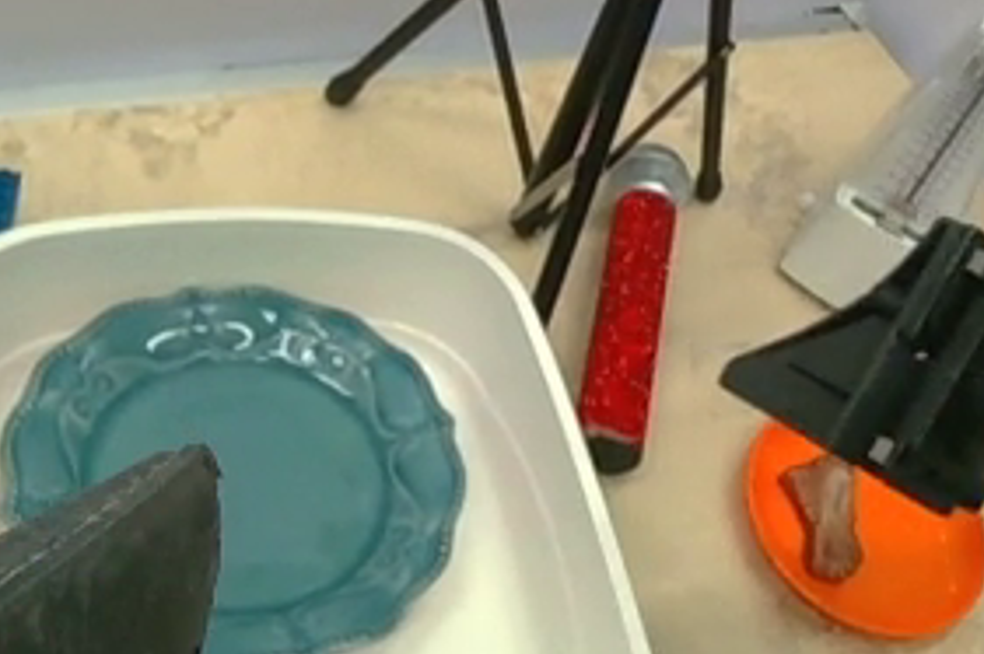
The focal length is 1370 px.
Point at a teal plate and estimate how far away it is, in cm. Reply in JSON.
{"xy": [327, 424], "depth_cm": 66.6}
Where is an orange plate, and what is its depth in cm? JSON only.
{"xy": [926, 564], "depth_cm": 77.2}
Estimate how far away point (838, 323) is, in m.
0.53
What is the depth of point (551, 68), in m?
0.94
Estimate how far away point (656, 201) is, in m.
0.83
